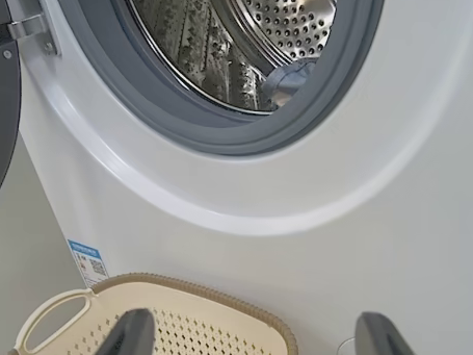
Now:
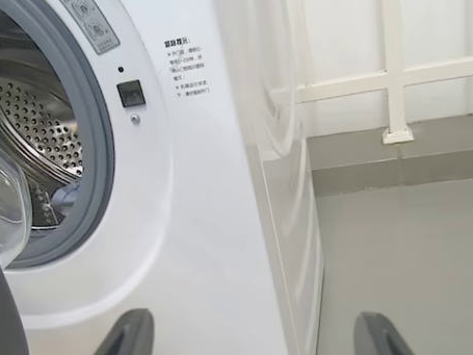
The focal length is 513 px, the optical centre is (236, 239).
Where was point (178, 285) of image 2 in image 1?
[399, 225]
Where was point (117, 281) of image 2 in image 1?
[321, 200]
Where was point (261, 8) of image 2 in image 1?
out of view
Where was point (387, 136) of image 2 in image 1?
out of view
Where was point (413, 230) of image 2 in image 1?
out of view
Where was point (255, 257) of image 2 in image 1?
out of view
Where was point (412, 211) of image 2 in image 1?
out of view
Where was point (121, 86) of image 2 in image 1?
out of view
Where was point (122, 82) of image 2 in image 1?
out of view
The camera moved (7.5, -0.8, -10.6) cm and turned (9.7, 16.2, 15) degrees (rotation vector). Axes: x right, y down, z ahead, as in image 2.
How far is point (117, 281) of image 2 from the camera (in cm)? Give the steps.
In image 1: (321, 200)
Lens distortion: small
Without the rotation = (321, 200) rotated by (-9.7, -16.2, -15) degrees = (175, 285)
Shift in x = 175 − 117 = 58 px
Pixels from centre = 175 − 236 = -61 px
Depth = (focal length × move right − pixels from centre × move ahead) ÷ shift = (513 × 7.5 − (-61) × (-10.6)) ÷ 58 = (3847.5 − 646.6) ÷ 58 = 3200.9 ÷ 58 = 55.2 cm
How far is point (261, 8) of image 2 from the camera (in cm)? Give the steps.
In image 1: out of view, so can't triangulate
Estimated depth ≈ 52.0 cm
